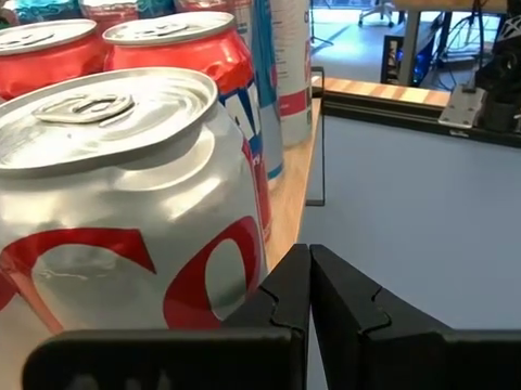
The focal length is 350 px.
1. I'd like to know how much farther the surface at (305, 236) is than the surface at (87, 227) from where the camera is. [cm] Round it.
around 39 centimeters
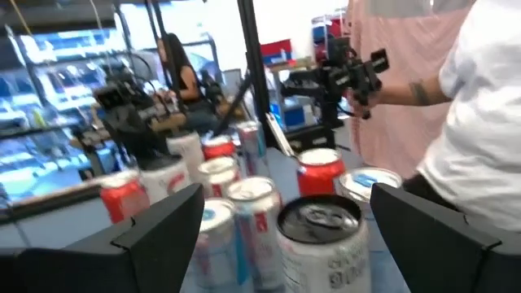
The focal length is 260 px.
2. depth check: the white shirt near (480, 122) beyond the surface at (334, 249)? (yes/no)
yes
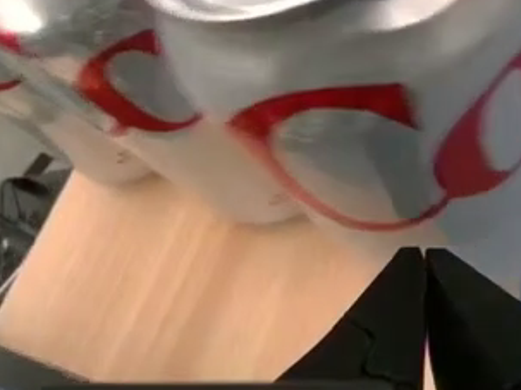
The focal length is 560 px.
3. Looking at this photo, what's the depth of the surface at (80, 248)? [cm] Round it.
around 25 centimeters
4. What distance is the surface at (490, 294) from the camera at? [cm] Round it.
around 8 centimeters
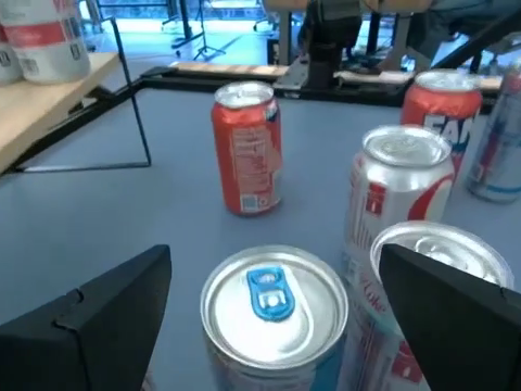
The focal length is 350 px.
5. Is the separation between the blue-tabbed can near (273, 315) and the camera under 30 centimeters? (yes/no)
yes
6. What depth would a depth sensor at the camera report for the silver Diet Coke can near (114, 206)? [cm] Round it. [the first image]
around 8 centimeters
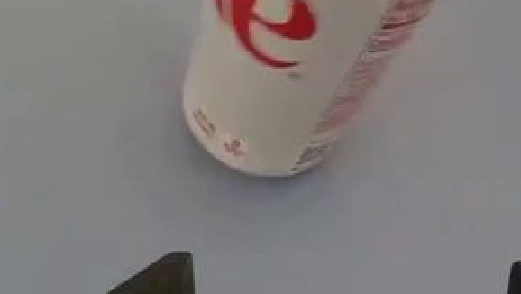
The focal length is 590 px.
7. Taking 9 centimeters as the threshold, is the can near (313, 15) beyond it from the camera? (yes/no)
yes
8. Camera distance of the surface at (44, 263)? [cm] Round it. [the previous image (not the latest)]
around 35 centimeters
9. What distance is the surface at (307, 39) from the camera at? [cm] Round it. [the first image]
around 26 centimeters
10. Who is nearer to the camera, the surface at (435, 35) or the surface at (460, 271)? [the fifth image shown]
the surface at (460, 271)
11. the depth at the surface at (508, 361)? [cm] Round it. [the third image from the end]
around 6 centimeters
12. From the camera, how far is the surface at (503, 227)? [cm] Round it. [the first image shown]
around 43 centimeters
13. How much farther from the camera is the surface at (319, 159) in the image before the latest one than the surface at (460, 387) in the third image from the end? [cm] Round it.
41 centimeters
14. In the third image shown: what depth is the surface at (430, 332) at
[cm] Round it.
around 9 centimeters
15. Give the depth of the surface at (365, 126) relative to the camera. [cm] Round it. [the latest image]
around 26 centimeters
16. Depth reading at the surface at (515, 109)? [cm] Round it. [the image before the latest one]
around 33 centimeters
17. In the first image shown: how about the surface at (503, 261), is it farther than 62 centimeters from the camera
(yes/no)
no
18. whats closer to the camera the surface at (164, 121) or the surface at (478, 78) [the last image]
the surface at (164, 121)
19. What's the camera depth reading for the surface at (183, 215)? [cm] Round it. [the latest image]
around 22 centimeters
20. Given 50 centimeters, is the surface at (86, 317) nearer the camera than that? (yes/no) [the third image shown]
yes
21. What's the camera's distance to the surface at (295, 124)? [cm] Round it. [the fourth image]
around 58 centimeters
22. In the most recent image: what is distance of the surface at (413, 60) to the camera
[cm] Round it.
around 28 centimeters
